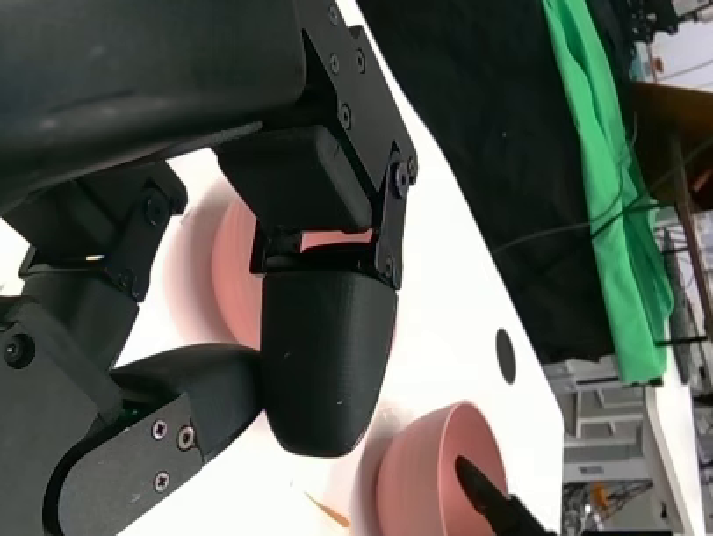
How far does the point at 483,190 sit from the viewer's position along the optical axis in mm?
988

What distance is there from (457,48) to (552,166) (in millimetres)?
205

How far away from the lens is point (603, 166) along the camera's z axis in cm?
94.7

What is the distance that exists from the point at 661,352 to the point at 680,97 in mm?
418

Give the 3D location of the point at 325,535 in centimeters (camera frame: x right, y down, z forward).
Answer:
(-1.7, 14.7, 37.9)

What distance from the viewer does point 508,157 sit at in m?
0.954

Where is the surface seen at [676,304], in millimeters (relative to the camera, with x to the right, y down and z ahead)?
(595, 69, 1322)

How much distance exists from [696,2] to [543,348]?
0.880m

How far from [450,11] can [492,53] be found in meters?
0.075

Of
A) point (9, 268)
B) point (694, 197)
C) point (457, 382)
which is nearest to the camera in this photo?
point (9, 268)

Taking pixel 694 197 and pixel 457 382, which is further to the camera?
pixel 694 197

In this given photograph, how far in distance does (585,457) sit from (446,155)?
2.900 feet

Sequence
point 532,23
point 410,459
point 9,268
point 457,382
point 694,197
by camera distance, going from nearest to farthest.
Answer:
1. point 9,268
2. point 410,459
3. point 457,382
4. point 532,23
5. point 694,197

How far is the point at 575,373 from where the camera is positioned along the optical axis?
1.212 metres

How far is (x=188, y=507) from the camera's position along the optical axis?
29.1 centimetres

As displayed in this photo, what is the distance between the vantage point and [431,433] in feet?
1.386

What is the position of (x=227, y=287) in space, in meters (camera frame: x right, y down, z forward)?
(-0.060, 0.009, 0.321)

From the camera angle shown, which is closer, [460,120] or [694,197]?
[460,120]

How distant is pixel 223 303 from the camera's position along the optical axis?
0.326 meters

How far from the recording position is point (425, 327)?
0.564m

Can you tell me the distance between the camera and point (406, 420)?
0.499 metres

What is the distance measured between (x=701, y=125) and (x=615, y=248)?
284mm

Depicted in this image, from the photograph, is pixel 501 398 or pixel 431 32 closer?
pixel 501 398
